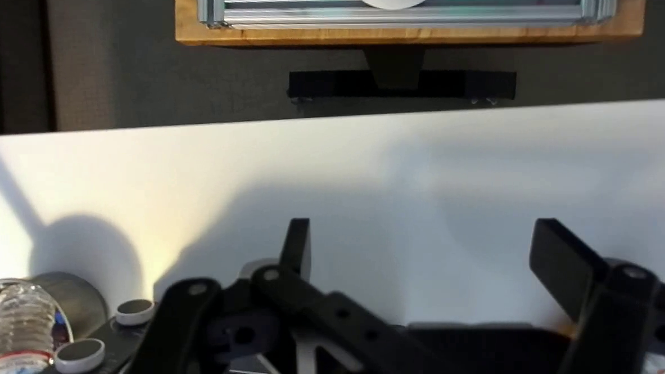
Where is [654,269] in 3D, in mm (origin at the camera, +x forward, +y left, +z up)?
(462, -369, -95)

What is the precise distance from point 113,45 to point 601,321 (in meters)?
1.693

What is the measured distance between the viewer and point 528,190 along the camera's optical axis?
18.91 inches

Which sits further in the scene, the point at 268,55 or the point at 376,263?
the point at 268,55

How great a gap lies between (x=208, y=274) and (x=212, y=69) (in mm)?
1015

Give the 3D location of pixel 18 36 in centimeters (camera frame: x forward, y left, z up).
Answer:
(137.9, 102.1, 49.1)

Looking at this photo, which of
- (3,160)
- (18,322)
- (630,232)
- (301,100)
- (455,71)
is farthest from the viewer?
(301,100)

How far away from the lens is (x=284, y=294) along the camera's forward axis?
0.107 m

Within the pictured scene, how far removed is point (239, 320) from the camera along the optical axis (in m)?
0.112

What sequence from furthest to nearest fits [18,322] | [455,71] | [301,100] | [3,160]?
1. [301,100]
2. [455,71]
3. [3,160]
4. [18,322]

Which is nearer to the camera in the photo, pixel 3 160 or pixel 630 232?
pixel 630 232

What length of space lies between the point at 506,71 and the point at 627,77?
33.3cm

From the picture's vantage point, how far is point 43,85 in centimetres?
147.2

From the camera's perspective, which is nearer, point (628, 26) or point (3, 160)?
point (628, 26)

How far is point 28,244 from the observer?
0.614 metres

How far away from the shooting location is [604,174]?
1.520 ft

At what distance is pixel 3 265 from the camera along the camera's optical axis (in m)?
0.625

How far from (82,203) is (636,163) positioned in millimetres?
710

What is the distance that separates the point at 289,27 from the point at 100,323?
1.557 ft

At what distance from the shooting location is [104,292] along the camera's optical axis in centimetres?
59.6

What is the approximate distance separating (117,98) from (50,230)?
3.340ft

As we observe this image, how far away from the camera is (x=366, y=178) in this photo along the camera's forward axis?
515 millimetres

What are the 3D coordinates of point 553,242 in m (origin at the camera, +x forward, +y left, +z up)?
(0.143, -0.078, -0.019)
